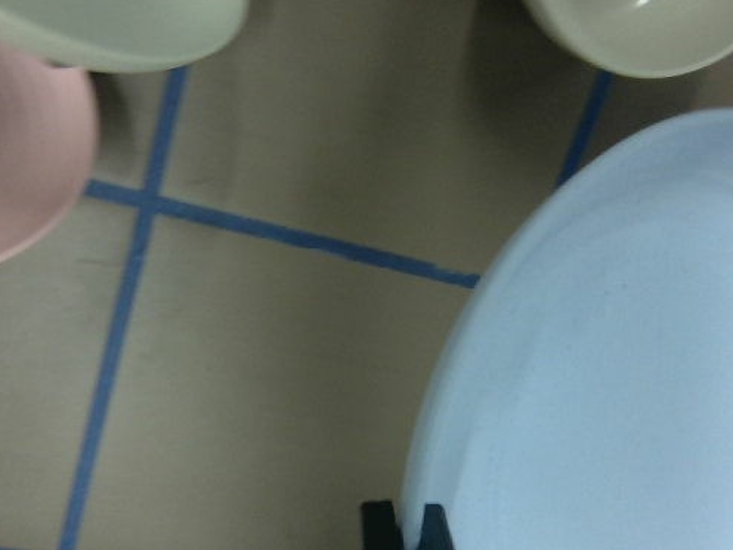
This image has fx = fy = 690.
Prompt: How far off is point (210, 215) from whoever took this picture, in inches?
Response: It's roughly 15.5 in from the lens.

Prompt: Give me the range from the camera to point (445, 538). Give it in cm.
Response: The camera is 13.9 cm from point (445, 538).

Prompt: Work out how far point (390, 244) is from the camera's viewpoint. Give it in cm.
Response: Close to 41.9 cm.

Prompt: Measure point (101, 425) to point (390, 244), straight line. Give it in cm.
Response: About 20.9 cm, straight-line.

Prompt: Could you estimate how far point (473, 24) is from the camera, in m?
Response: Approximately 0.394 m.

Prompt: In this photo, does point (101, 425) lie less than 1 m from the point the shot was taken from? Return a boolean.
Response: true

